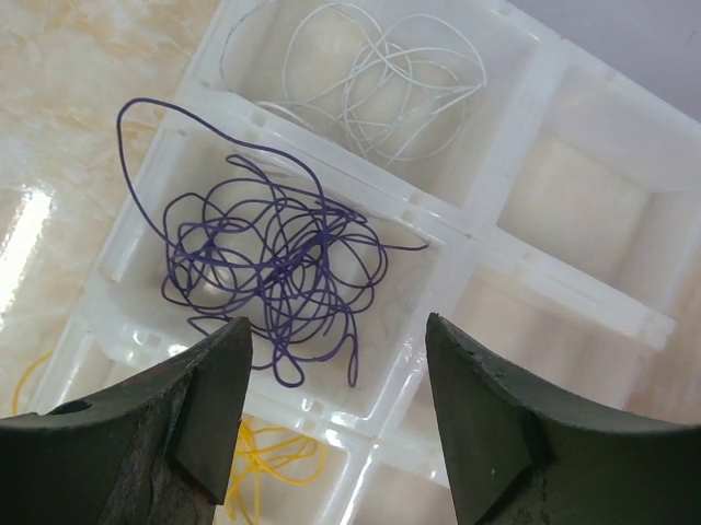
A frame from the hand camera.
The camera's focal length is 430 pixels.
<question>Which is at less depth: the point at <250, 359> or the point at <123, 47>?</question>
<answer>point at <250, 359></answer>
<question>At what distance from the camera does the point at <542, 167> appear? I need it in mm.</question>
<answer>318</answer>
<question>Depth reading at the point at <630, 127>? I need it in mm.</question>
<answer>282</answer>
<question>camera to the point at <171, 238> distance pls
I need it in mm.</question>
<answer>278</answer>
